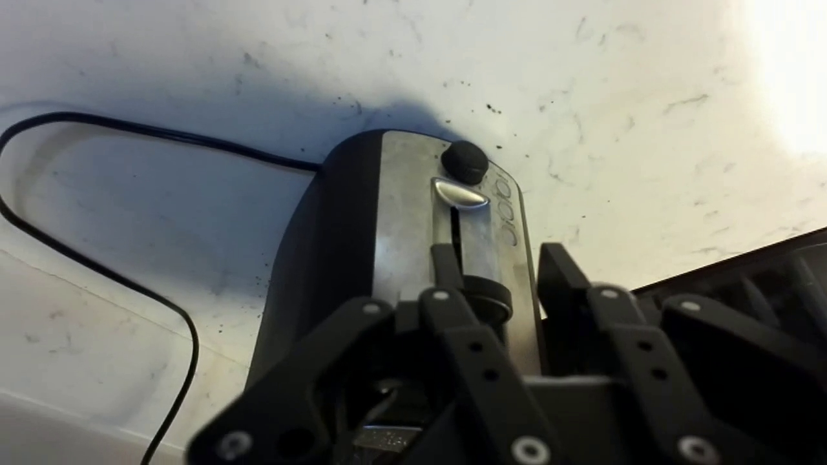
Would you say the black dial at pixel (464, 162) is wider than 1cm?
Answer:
Yes
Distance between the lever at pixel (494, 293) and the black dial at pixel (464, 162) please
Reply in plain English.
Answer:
Measured in 3D, the distance from the lever at pixel (494, 293) to the black dial at pixel (464, 162) is 9.1cm.
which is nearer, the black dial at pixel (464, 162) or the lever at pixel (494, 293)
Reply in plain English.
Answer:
Of the black dial at pixel (464, 162) and the lever at pixel (494, 293), the lower depth value goes to the lever.
